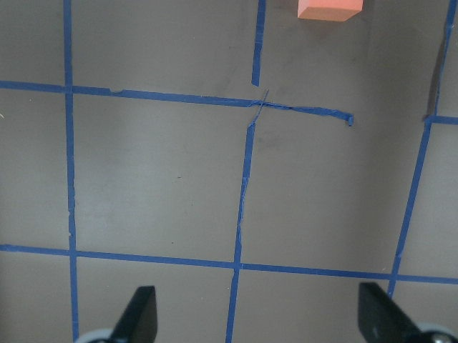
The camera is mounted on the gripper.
Along the approach direction, how far must the gripper still advance to reach the orange block (cm)? 23.5 cm
From the wrist cam's point of view, where is the orange block relative to the gripper's aim, horizontally and vertically (cm)? 8.9 cm right, 22.1 cm up
